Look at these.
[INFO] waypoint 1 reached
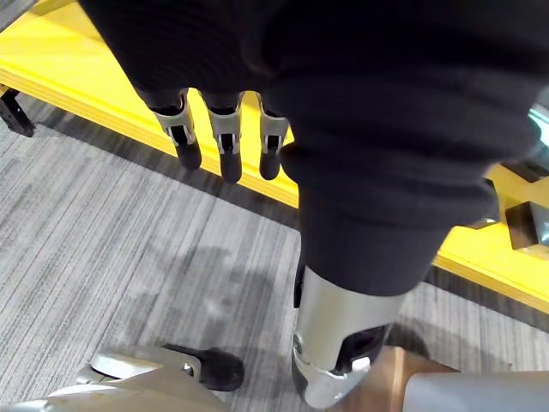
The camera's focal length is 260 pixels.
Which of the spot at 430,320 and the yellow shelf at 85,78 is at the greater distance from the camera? the spot at 430,320
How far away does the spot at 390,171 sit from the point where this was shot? around 61 mm
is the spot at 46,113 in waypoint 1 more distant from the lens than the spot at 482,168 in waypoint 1 yes
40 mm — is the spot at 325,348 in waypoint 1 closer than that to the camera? no
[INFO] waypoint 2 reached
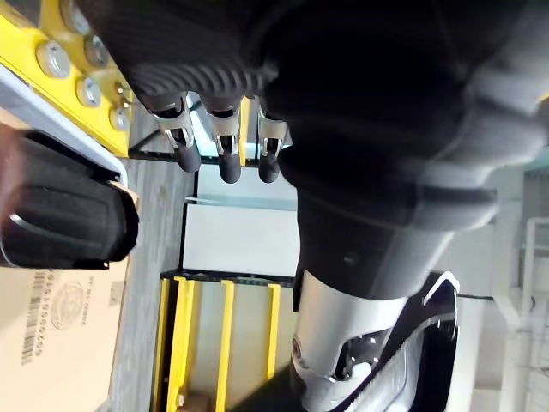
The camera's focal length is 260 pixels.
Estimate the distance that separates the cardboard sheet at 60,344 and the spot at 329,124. around 433 mm
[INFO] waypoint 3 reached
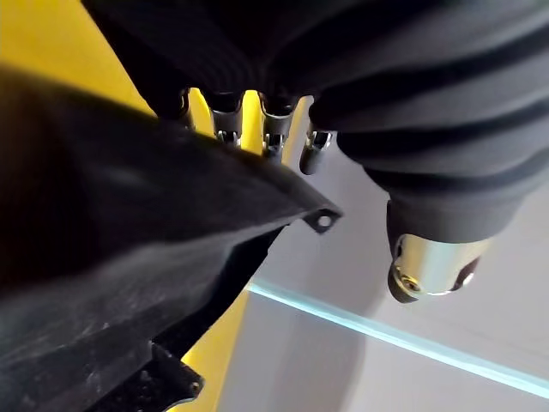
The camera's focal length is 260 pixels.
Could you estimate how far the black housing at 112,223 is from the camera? around 83 mm
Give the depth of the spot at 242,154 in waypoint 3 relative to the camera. around 124 mm
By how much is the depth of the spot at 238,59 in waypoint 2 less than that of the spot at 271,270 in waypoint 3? 590 mm
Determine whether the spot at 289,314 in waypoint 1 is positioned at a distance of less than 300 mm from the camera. no
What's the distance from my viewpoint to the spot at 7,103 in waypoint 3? around 86 mm
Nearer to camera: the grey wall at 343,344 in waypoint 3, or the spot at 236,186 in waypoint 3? the spot at 236,186 in waypoint 3
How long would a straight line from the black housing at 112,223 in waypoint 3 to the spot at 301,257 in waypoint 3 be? around 586 mm
